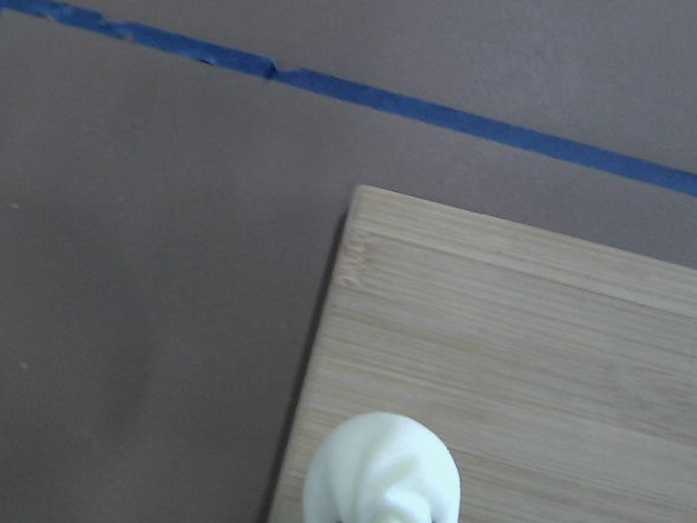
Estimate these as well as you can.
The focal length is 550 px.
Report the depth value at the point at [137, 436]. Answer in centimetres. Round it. 21
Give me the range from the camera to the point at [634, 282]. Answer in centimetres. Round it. 21
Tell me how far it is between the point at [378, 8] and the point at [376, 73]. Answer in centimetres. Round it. 3
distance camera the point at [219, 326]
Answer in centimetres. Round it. 22
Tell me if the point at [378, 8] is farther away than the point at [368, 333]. yes
